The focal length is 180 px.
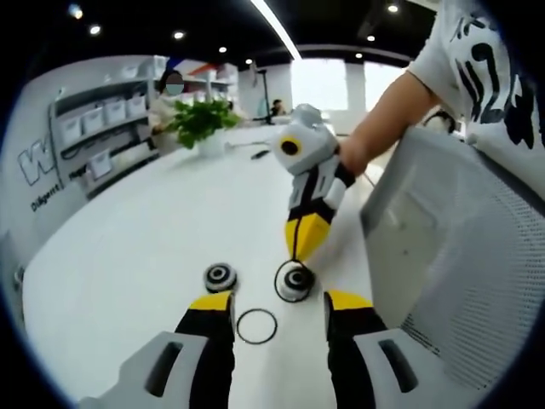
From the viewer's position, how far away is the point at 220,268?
20.9cm

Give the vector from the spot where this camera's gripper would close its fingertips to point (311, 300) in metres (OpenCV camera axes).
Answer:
(0.035, 0.045, 0.070)

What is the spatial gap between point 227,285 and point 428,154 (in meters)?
0.320

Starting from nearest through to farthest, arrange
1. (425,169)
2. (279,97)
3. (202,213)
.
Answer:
(425,169) < (202,213) < (279,97)

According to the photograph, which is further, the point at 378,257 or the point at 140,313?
the point at 378,257

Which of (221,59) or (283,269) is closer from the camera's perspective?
(283,269)

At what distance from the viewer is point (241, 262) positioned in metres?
0.245

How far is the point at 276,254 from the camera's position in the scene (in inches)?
10.00

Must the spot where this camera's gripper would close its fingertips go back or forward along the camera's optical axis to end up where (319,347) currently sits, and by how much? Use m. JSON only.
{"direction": "forward", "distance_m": 0.021}

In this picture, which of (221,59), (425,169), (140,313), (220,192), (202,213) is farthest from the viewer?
(221,59)

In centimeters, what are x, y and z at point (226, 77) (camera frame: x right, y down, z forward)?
(-116.2, -302.5, 326.9)

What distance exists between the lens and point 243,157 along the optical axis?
72.8cm

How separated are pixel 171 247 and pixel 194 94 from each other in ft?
11.404

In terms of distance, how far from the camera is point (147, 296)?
0.614 feet

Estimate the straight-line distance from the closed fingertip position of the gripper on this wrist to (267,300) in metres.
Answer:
0.090

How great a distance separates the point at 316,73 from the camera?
3757 mm

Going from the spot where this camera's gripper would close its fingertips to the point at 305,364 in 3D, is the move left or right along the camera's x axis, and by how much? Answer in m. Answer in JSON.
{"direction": "right", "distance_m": 0.023}

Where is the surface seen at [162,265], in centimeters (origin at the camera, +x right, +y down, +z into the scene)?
(-18.5, 9.1, 24.0)

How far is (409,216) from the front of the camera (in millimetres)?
221

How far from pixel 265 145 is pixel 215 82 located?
319.1cm

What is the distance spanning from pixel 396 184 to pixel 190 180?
1.922ft

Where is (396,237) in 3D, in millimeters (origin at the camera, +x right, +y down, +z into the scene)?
(184, 43, 235)

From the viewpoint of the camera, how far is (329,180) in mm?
194

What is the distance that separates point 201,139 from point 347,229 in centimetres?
72.4

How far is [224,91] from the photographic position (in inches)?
130.97

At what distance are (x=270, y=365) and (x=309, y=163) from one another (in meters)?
0.237

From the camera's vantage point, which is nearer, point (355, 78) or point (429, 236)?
point (429, 236)
